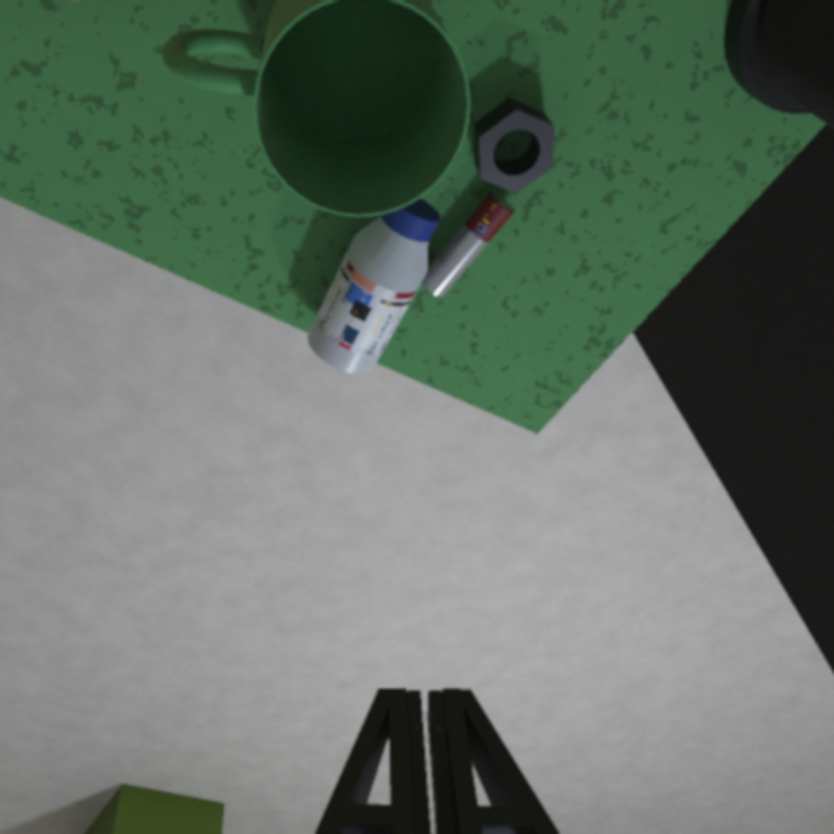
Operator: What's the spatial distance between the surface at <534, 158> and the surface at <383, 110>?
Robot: 3 in
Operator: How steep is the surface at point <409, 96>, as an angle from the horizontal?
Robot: 0°
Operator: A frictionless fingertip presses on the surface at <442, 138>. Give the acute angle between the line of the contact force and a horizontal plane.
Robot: 0°
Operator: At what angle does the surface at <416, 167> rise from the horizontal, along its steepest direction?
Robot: 90°
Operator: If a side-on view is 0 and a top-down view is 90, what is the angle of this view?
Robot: 50°
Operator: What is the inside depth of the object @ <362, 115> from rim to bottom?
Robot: 3 in
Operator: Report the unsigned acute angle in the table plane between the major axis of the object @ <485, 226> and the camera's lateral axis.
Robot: 53°
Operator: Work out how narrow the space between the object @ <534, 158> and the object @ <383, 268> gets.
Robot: 1 in
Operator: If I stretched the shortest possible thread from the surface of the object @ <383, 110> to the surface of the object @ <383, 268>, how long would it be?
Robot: 1 in
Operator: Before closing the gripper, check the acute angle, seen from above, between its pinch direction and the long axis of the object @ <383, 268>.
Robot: 65°
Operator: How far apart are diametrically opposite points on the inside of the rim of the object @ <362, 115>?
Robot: 3 in
